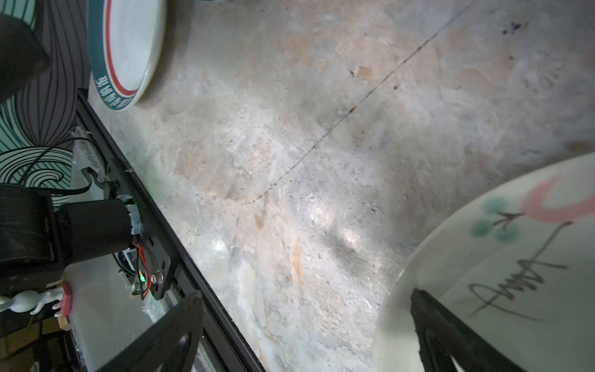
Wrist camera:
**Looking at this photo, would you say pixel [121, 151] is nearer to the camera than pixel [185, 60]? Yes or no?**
no

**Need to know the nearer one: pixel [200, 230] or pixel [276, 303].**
pixel [276, 303]

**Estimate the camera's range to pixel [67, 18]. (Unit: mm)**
337

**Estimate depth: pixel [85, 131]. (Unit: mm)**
381

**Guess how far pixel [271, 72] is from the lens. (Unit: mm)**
154

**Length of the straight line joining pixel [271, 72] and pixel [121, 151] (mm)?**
290

